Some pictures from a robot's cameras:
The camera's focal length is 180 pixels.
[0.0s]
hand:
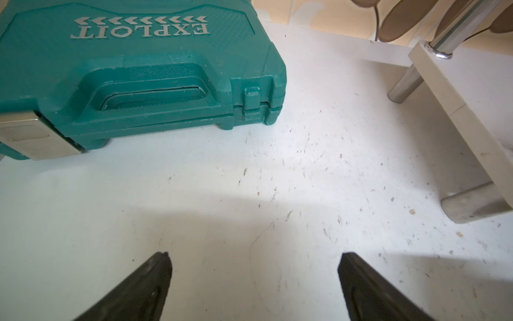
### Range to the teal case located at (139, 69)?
15.2 cm

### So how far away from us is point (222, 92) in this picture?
14.8 cm

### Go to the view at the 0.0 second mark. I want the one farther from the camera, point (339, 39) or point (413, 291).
point (339, 39)

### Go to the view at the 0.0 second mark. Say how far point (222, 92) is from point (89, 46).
11.7 cm

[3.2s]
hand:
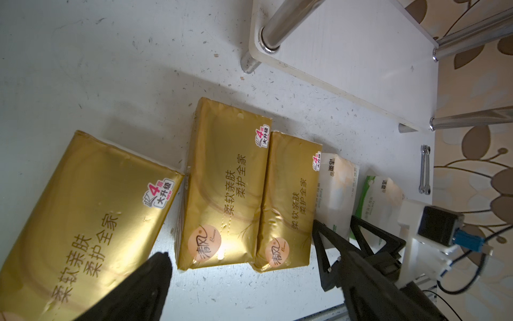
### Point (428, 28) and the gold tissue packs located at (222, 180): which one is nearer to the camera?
the gold tissue packs located at (222, 180)

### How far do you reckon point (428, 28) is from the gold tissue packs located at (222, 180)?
83.9 cm

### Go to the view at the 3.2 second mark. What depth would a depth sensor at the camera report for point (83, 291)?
12.7 cm

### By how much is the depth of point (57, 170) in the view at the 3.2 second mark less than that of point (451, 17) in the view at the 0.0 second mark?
21.8 cm

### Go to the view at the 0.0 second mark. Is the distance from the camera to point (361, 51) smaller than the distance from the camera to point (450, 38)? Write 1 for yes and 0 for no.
0

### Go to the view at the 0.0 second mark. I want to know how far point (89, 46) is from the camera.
14.8 cm

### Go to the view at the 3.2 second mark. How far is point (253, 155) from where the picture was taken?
19.4 cm

